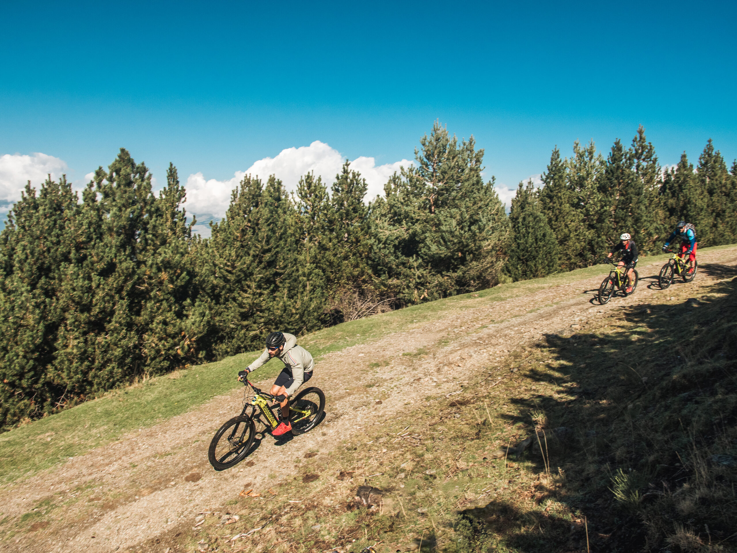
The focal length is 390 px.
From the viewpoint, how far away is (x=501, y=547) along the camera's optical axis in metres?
4.21

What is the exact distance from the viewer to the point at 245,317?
1605 cm

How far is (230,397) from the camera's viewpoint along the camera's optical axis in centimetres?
1058

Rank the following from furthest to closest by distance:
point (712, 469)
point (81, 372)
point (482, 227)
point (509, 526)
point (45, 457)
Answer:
point (482, 227) → point (81, 372) → point (45, 457) → point (509, 526) → point (712, 469)

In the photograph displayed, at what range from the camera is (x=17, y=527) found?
6.11 metres

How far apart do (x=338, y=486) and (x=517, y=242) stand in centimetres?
2309

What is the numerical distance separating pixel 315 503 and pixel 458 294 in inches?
737

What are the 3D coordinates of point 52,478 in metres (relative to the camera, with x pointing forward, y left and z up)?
(7.48, 6.00, -3.83)

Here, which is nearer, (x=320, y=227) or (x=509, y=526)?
(x=509, y=526)

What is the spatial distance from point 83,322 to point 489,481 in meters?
11.8

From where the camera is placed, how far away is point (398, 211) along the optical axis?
25.2 metres

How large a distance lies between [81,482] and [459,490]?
22.4ft

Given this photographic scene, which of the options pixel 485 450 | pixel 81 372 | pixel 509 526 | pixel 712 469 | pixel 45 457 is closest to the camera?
pixel 712 469

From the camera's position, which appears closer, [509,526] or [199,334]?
[509,526]

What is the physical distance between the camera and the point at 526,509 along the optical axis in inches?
183

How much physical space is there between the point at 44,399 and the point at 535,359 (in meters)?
13.7

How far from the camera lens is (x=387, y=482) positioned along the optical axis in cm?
601

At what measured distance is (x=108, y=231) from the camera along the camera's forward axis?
41.5 feet

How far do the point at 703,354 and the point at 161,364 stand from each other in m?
14.1

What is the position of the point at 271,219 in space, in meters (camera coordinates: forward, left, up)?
(17.03, 4.19, 2.46)

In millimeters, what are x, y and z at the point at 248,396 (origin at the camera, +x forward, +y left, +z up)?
(10469, 3194, -3178)

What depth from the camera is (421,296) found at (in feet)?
80.4
